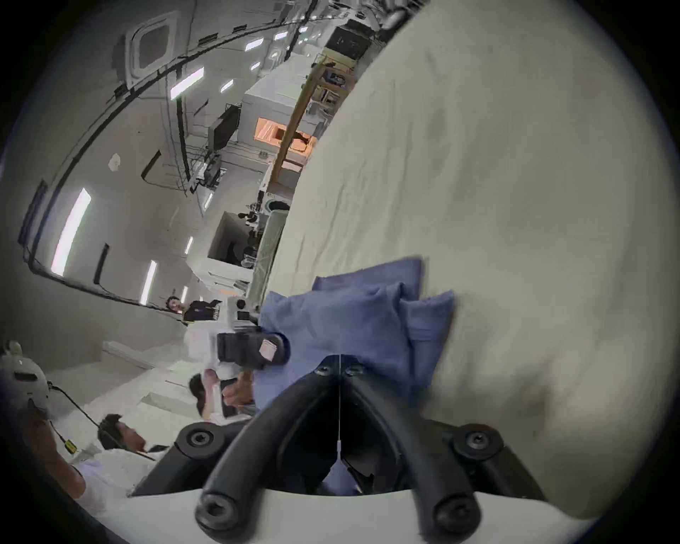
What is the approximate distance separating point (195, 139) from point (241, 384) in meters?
9.07

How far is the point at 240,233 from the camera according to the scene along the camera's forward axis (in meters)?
7.51

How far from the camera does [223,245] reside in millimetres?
7166

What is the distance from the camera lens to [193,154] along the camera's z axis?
532.9 centimetres

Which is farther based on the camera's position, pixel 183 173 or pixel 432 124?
pixel 183 173

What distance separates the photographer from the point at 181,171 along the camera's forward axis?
4555mm

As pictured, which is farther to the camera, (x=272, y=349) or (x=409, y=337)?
(x=272, y=349)

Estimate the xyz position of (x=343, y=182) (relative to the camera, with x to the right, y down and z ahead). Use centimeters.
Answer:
(0.5, -16.4, 34.4)

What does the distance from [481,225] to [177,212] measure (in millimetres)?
9423

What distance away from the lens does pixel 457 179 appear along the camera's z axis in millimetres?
113

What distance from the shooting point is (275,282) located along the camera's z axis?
0.86 metres

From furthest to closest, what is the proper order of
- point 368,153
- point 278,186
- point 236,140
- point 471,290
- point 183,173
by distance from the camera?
1. point 236,140
2. point 183,173
3. point 278,186
4. point 368,153
5. point 471,290

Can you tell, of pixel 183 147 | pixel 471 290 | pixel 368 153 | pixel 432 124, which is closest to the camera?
pixel 471 290

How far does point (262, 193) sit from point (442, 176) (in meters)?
2.95

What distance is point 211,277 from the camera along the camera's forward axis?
6.63 metres

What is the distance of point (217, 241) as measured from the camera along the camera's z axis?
6691 millimetres

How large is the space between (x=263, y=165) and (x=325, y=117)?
10.021 ft

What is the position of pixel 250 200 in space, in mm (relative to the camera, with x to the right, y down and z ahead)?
(-3450, -2753, 6986)

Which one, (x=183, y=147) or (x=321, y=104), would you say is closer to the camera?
(x=183, y=147)

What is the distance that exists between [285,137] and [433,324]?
2229 millimetres

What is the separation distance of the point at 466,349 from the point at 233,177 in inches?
350.03

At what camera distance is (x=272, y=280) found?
3.348 feet

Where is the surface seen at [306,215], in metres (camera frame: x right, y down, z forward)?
(-0.102, -0.173, 0.593)
